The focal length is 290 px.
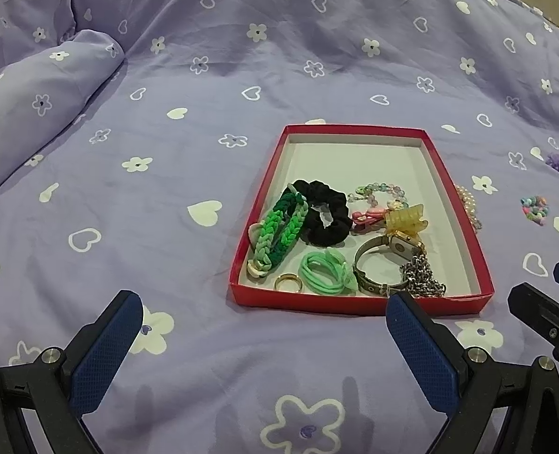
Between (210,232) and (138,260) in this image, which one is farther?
(210,232)

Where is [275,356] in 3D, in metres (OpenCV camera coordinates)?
(-0.002, 0.072, 0.151)

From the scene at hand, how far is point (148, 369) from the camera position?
0.15 metres

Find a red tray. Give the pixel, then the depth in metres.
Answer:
(360,306), 0.197 metres

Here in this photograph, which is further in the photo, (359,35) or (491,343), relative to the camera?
(359,35)

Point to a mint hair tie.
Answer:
[325,273]

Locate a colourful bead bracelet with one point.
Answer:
(534,209)

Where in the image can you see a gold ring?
(288, 281)

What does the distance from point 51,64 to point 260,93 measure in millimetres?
439

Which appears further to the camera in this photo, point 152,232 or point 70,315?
point 152,232

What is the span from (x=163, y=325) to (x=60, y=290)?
0.11 meters

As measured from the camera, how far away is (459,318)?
184 millimetres

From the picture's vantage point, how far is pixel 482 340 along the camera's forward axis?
0.15 m

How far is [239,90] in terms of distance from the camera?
1.634 feet

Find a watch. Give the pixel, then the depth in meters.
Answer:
(391,258), 0.249 meters

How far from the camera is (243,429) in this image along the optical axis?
119mm

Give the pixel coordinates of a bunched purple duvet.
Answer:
(10, 89)

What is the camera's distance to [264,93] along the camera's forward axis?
0.49 metres

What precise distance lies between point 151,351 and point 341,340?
125 mm

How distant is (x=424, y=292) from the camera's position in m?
0.21

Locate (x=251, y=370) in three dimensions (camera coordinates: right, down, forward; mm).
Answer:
(-14, 79, 146)

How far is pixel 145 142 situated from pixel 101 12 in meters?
0.48

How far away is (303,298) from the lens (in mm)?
203
